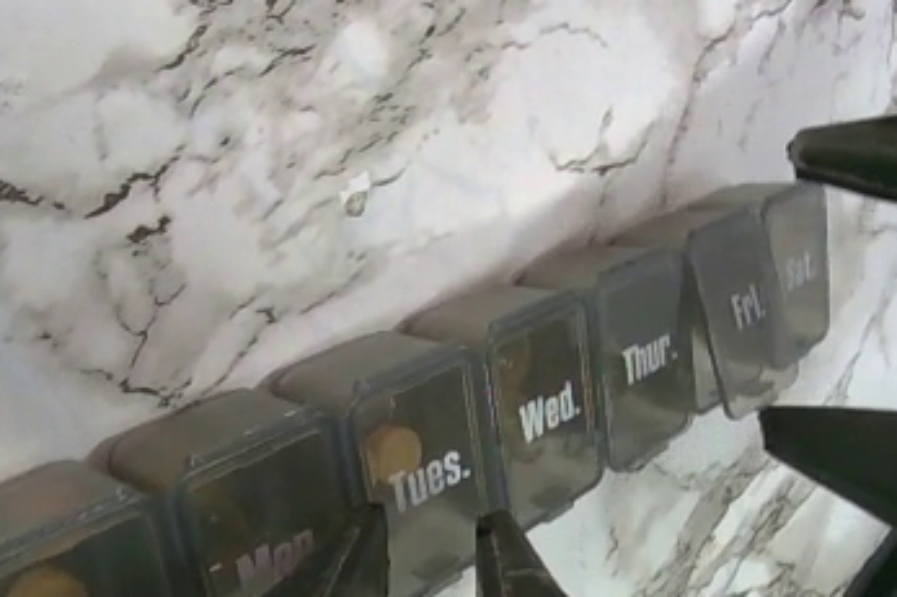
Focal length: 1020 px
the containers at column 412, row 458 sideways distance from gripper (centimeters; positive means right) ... -0.2
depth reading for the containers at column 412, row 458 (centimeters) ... 15.5
